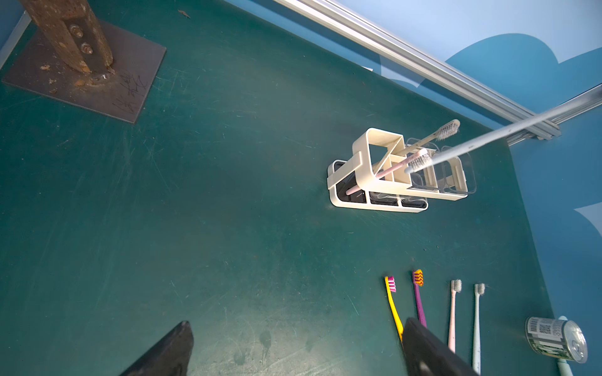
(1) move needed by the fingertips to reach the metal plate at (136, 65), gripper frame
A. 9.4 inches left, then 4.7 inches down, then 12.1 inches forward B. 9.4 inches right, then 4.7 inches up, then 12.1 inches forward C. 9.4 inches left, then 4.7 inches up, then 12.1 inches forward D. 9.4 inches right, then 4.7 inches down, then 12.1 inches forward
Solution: C.
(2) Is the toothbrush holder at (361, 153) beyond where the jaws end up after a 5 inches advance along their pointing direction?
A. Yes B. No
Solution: A.
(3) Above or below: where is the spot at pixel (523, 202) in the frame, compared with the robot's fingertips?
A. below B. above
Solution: B.
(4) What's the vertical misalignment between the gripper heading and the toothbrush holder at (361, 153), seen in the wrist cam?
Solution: 0.5 inches up
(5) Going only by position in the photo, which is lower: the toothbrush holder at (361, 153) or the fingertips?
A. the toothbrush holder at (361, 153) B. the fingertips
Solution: B.
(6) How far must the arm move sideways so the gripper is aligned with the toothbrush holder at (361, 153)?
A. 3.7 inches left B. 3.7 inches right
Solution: B.
